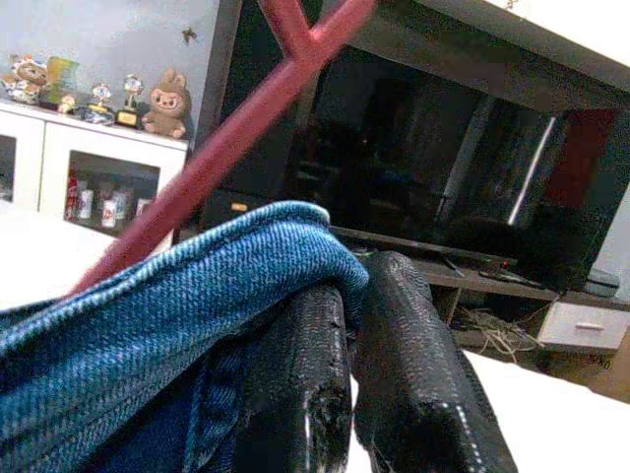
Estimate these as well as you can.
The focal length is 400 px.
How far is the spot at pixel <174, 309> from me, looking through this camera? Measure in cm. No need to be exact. 6 cm
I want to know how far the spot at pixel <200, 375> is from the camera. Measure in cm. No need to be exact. 8 cm
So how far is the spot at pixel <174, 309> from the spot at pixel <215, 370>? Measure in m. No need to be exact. 0.03 m
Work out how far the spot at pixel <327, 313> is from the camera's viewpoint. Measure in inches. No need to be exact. 3 in
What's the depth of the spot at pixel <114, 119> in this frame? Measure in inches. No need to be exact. 50 in
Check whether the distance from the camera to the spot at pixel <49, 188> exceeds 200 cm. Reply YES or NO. NO
